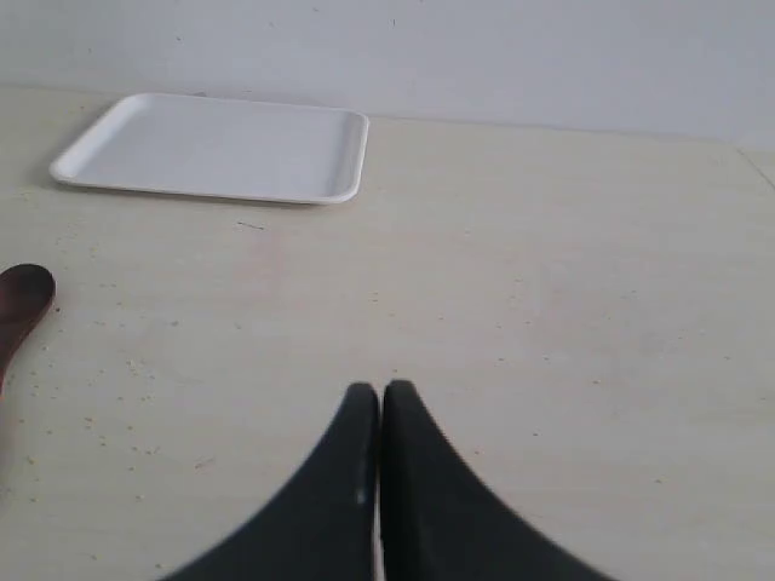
Q: sideways move needed to align with the spoon? Roughly is fine.
A: 0.22 meters to the left
Q: How much farther forward along the tool axis is the spoon than the fingertips? Roughly is fine.
A: 0.25 meters
